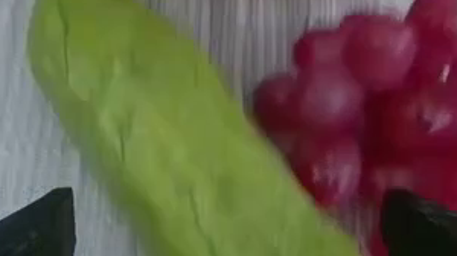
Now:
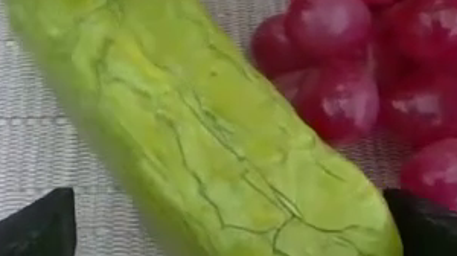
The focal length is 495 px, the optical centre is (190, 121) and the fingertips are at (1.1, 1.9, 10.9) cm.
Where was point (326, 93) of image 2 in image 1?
[317, 162]
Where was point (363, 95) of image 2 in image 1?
[348, 167]
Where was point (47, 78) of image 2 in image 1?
[60, 112]
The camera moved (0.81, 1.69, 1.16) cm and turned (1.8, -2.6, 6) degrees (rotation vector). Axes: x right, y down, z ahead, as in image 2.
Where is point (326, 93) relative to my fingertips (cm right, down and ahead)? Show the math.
In image 1: (317, 162)
Lens distortion: small
With the camera's turn undone = (317, 162) rotated by (-1.8, 2.6, -6) degrees = (346, 163)
Disparity in y = 163 − 93 = 70 px
Pixels from centre = 163 − 121 = 42 px
Depth = (focal length × move down − pixels from centre × move ahead) ÷ disparity = (495 × 1.69 − 42 × 1.16) ÷ 70 = (836.55 − 48.72) ÷ 70 = 787.83 ÷ 70 = 11.3 cm
Right of the camera = (x − centre x) × depth ÷ focal length = (326 − 190) × 11.3 ÷ 495 = 3.1 cm
Down from the camera = (y − centre y) × depth ÷ focal length = (93 − 121) × 11.3 ÷ 495 = -0.6 cm
From the fingertips = (right, down, depth) − fingertips = (3.1, -0.6, 11.3) − (1.1, 1.9, 10.9) = (2.0, -2.5, 0.4) cm
If I closed now, would that point be between the fingertips? no
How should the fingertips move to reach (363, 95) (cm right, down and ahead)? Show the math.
In image 1: (348, 167)
Lens distortion: small
With the camera's turn undone = (348, 167) rotated by (-1.8, 2.6, -6) degrees = (378, 165)
Disparity in y = 165 − 95 = 70 px
Pixels from centre = 165 − 121 = 44 px
Depth = (focal length × move down − pixels from centre × move ahead) ÷ disparity = (495 × 1.69 − 44 × 1.16) ÷ 70 = (836.55 − 51.04) ÷ 70 = 785.51 ÷ 70 = 11.2 cm
Right of the camera = (x − centre x) × depth ÷ focal length = (363 − 190) × 11.2 ÷ 495 = 3.9 cm
Down from the camera = (y − centre y) × depth ÷ focal length = (95 − 121) × 11.2 ÷ 495 = -0.6 cm
From the fingertips = (right, down, depth) − fingertips = (3.9, -0.6, 11.2) − (1.1, 1.9, 10.9) = (2.8, -2.5, 0.3) cm
If I closed now, would that point be between the fingertips? no
